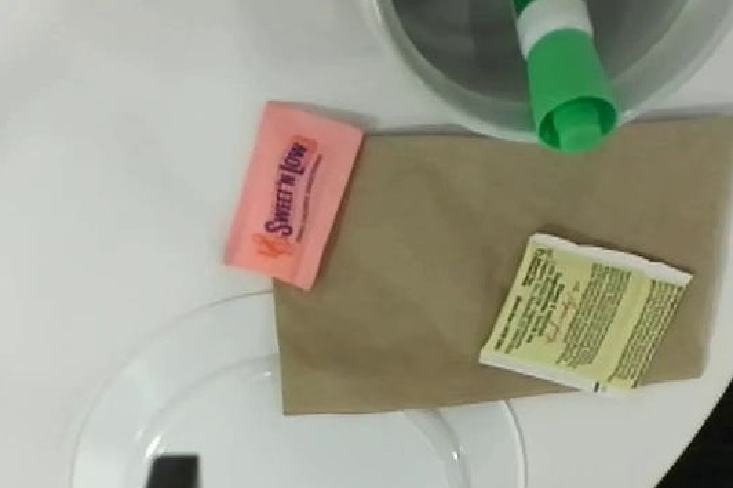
Determine whether the yellow packet at (593, 302) is wider than 2.9 cm. Write 1 for yes and 0 for no.
Answer:
1
How wide do my fingers need to spread to hold the light-green cap, in centimetres?
Answer:
1.6
Measure the pink packet at (305, 146) for me, longest side. I need it in centimetres.
Answer:
5.9
width of the pink packet at (305, 146), in centimetres?
Answer:
3.4
Can you tell how far the pink packet at (305, 146) is from the camera, in centimetres?
Answer:
34.9
